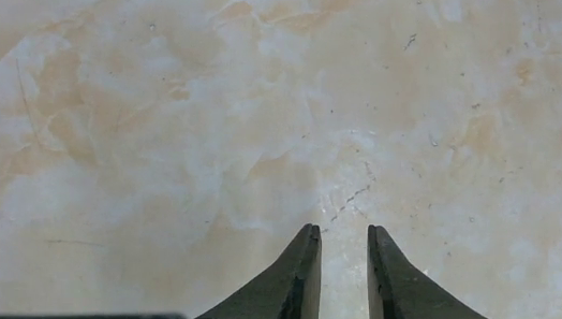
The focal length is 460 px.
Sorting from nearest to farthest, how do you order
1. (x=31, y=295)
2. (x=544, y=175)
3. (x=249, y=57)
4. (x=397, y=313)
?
(x=397, y=313) < (x=31, y=295) < (x=249, y=57) < (x=544, y=175)

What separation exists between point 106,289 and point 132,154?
0.180ft

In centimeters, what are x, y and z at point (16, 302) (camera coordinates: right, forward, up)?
(-9.9, 18.6, -5.4)

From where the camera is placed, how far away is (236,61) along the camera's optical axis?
0.687 ft

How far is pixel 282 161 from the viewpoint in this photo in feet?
0.695

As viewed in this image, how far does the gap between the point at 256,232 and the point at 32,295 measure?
3.47 inches

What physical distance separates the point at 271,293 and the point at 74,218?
0.415ft

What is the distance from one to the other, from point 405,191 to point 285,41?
9.2 cm

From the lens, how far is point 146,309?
0.196 metres

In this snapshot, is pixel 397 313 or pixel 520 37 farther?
pixel 520 37

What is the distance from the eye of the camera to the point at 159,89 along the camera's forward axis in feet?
0.662

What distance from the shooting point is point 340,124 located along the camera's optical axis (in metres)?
0.219

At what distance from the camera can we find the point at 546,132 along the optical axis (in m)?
0.247

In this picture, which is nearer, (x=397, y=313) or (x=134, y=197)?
(x=397, y=313)

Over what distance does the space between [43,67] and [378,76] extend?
0.466 feet

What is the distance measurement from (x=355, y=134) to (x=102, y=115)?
0.358 feet

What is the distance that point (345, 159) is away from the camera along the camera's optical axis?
219 mm

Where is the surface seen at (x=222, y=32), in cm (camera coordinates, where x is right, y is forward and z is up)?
(-2.5, 20.9, 5.5)

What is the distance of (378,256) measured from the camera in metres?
0.120

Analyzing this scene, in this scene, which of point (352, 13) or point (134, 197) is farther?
point (352, 13)

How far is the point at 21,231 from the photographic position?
188 millimetres

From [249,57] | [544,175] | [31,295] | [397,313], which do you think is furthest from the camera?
[544,175]

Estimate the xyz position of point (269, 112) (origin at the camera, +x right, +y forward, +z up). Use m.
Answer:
(-0.004, 0.212, 0.021)
